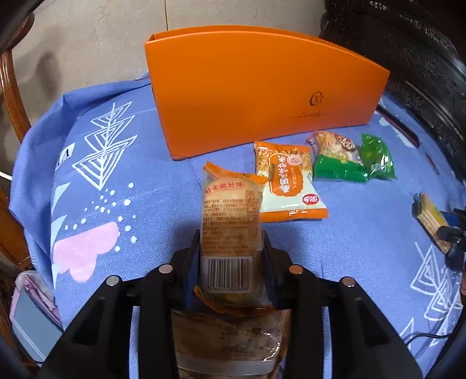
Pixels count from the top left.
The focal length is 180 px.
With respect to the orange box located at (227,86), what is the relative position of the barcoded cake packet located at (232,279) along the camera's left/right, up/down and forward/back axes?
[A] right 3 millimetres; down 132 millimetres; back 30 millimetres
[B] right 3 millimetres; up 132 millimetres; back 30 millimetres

[A] right 3 millimetres; down 132 millimetres; back 30 millimetres

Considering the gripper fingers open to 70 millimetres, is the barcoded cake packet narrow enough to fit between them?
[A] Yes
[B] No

[A] Yes

